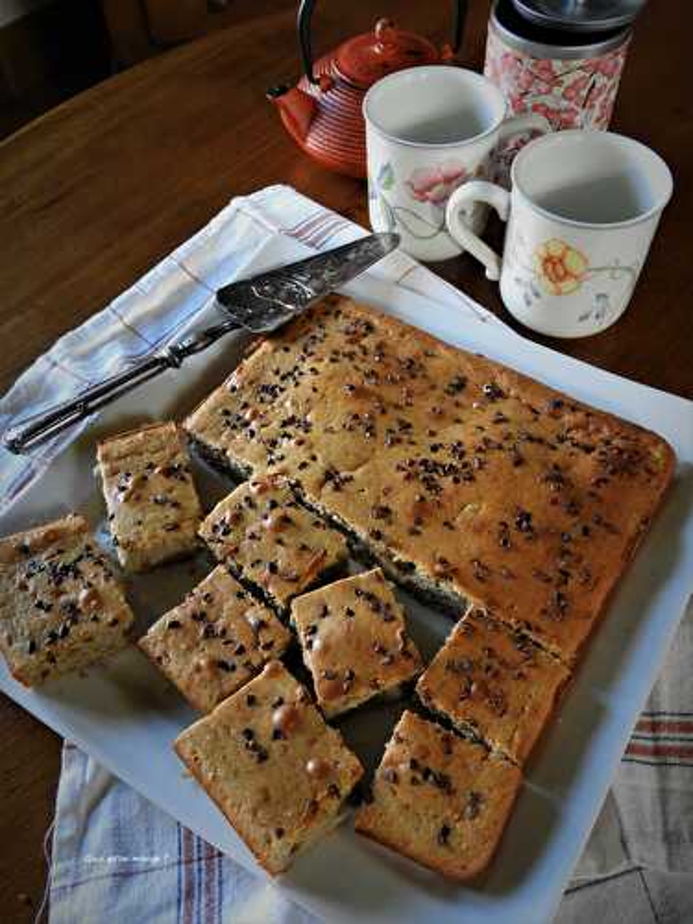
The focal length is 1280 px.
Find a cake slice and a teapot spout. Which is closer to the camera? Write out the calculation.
Cake slice: at (272, 765), depth ≈ 61.4 cm
Teapot spout: at (294, 109), depth ≈ 82.6 cm
Comparison: 61.4 < 82.6
Closer: cake slice
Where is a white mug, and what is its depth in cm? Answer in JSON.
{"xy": [570, 228], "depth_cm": 68.7}
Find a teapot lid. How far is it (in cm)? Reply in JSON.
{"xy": [383, 54], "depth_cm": 80.8}
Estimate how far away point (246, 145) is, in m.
0.89
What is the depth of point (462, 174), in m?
0.74
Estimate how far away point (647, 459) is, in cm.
69.0
